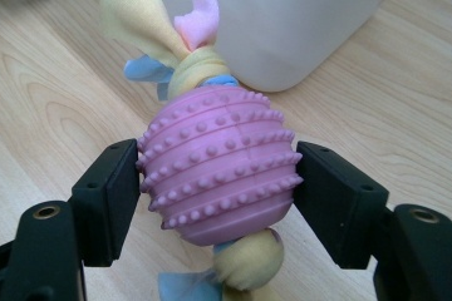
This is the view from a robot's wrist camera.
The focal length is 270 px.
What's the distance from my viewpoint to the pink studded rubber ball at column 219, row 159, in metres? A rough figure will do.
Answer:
The depth is 0.08 metres.
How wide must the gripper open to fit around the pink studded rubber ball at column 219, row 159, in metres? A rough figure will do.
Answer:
I'd say 0.05 metres.
